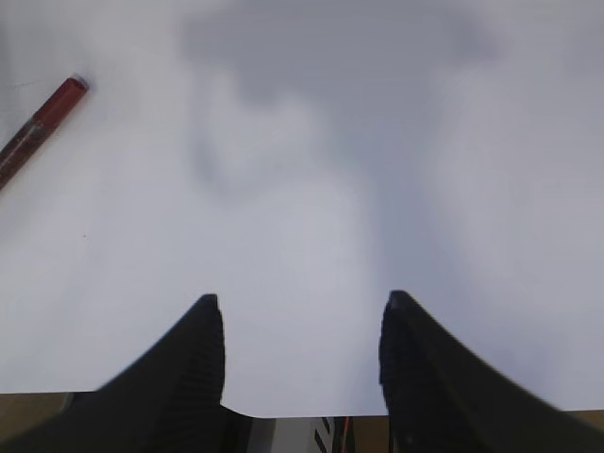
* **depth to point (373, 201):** 29 cm
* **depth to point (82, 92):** 28 cm
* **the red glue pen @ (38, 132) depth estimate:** 28 cm
